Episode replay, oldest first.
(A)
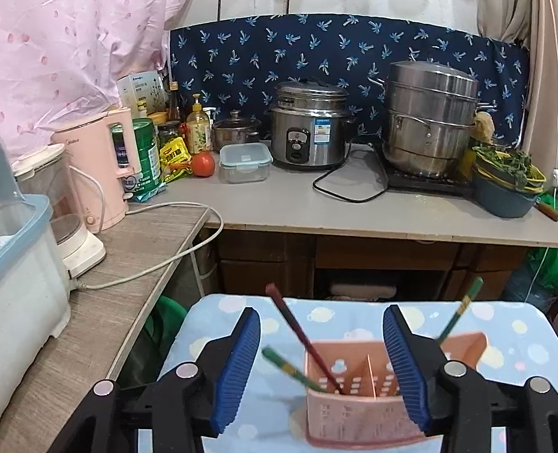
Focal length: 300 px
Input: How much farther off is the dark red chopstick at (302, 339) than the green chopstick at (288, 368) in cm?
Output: Approx. 5.5 cm
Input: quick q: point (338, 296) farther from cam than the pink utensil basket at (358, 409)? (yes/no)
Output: Yes
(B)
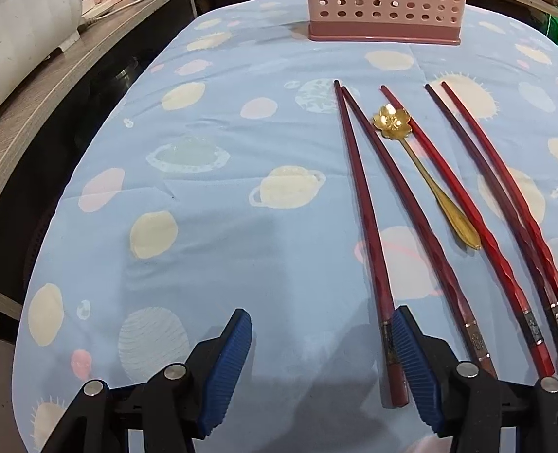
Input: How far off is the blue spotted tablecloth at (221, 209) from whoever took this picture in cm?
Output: Approx. 18.0 cm
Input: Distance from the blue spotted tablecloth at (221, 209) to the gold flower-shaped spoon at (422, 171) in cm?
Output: Approx. 12.7 cm
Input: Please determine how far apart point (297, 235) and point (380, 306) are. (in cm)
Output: Approx. 5.8 cm
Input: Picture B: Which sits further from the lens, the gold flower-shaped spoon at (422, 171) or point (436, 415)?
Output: The gold flower-shaped spoon at (422, 171)
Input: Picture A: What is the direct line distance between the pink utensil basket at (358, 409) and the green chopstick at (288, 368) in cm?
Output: Approx. 9.4 cm
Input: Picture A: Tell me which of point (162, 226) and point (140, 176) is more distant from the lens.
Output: Point (140, 176)
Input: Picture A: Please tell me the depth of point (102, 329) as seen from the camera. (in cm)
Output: Approx. 36.9 cm
